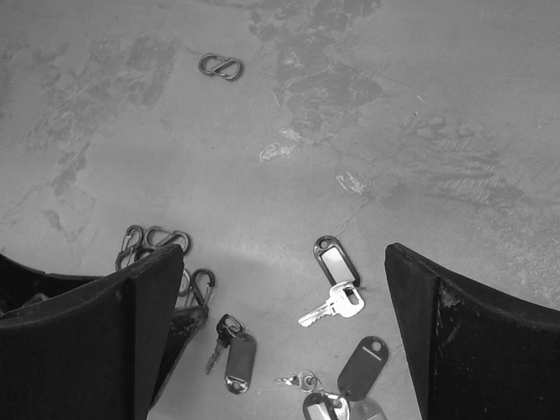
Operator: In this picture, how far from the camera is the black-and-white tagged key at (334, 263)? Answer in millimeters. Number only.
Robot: 263
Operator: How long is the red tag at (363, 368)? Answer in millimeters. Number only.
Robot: 48
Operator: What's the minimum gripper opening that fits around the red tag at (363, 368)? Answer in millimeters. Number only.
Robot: 22
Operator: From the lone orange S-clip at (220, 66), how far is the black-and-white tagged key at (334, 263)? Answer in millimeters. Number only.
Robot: 224
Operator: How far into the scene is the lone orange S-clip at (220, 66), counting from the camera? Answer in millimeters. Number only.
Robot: 339
